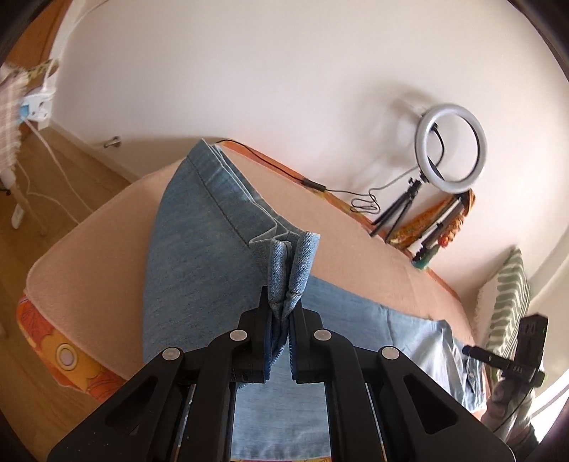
(1) Please tell me the depth of pixel column 146, row 213 as seen from the camera. Give it in metres.
Solution: 0.246
(2) Range to pixel column 119, row 127, in metres?
Solution: 0.640
(3) Which is farther from the spot the photo was taken from, pixel column 364, row 201 or pixel column 386, row 145?
Solution: pixel column 364, row 201
(4) how far is pixel column 146, row 213 from pixel column 119, row 127 in real life
Give it in metres.
Solution: 0.765
